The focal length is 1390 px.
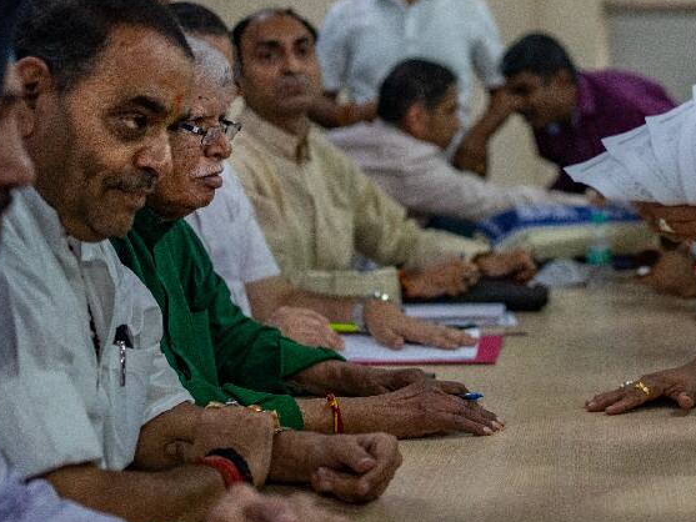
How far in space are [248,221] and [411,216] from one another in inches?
81.0

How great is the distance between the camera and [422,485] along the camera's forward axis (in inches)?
79.2

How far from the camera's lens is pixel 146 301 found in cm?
214

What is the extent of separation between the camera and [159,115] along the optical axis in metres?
1.93

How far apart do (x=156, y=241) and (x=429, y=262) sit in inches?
88.2

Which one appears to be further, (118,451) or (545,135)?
(545,135)

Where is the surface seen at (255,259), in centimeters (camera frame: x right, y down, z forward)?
(-22, 0, 345)

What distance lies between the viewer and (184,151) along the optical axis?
2.40 metres

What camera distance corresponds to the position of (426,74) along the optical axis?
548cm

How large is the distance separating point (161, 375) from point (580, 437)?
26.8 inches

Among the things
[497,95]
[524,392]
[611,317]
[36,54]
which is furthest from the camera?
[497,95]

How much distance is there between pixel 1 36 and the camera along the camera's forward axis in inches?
55.5

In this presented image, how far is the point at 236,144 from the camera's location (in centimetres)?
418

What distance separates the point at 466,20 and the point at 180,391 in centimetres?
491

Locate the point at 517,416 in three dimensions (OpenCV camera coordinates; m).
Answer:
(0.30, 0.28, 2.45)

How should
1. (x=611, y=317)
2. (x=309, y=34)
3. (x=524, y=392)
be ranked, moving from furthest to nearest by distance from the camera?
(x=309, y=34)
(x=611, y=317)
(x=524, y=392)

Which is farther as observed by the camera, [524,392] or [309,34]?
[309,34]

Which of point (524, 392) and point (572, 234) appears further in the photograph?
point (572, 234)

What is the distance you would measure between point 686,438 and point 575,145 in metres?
3.96

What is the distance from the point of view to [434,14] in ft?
22.0

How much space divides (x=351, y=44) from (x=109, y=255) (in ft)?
15.9

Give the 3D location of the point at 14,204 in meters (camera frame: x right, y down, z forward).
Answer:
(-0.41, -0.07, 1.81)

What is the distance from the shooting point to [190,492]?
182 cm
